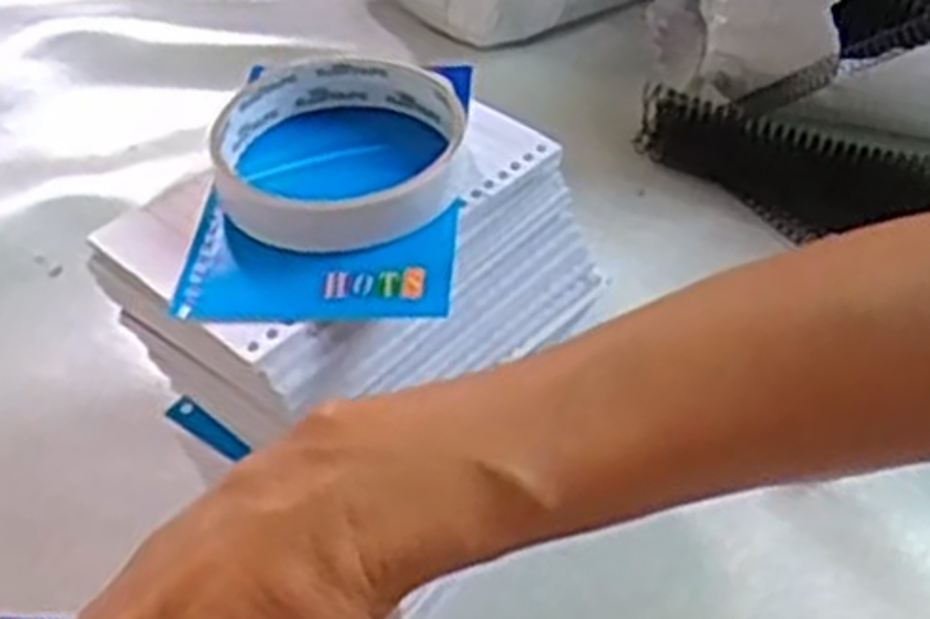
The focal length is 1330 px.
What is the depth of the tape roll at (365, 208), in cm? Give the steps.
Endpoints: (208, 153), (465, 153)
Physical size ~ 8.3 cm
Apparent size = 465 - 208 = 257 px
Depth = focal length * physical size / apparent size = 1330 * 8.3 / 257 = 43.0 cm
